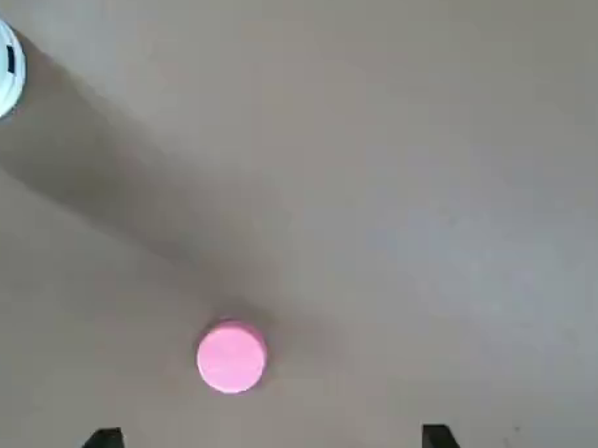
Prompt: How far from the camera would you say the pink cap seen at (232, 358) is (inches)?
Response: 11.4 inches.

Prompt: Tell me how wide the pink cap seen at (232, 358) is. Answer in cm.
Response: 4.0 centimetres.

